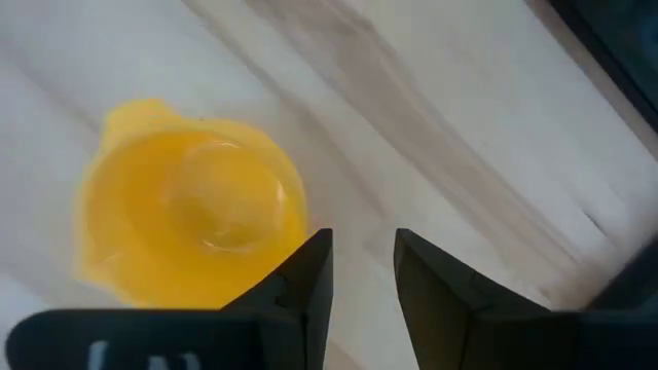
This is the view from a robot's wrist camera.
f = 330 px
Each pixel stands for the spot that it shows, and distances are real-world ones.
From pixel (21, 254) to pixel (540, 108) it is 23.9 cm.
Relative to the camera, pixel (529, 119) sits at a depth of 15.1 cm.
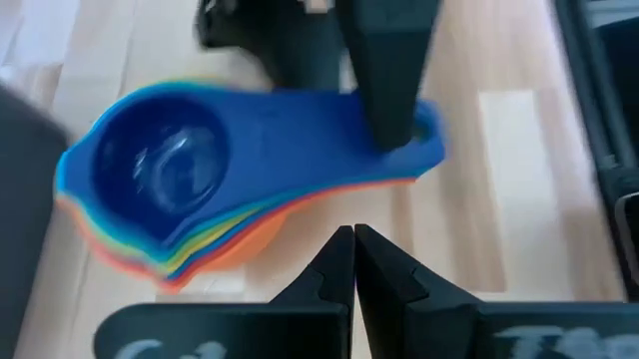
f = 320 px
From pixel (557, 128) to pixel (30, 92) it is 32.1 cm.
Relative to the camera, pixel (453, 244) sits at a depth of 16.0 cm.
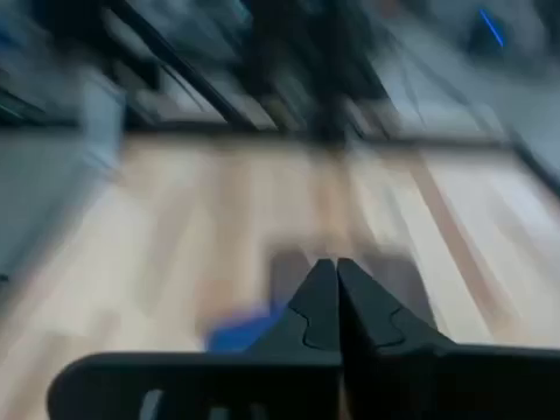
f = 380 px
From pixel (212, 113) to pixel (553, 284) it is 51.7 cm.
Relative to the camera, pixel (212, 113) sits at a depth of 60.9 cm.
